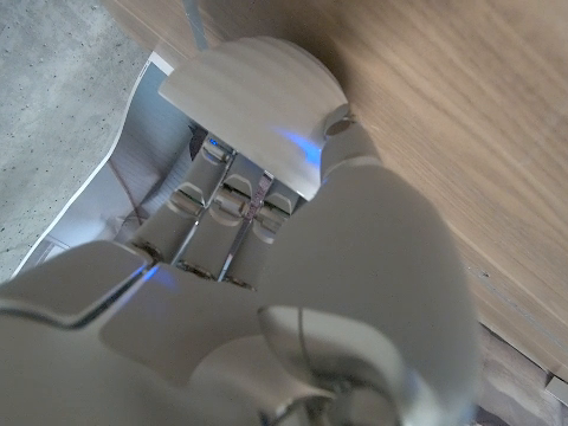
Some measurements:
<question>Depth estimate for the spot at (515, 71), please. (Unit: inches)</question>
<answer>3.9 inches.</answer>
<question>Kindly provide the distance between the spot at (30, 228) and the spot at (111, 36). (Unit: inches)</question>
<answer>17.7 inches.</answer>
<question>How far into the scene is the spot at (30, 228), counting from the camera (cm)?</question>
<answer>59.3 centimetres.</answer>
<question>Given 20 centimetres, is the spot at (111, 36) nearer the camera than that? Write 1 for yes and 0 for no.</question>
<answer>0</answer>
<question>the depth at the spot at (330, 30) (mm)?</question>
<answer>140 millimetres.</answer>
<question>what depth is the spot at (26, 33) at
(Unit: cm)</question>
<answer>35.1 centimetres.</answer>
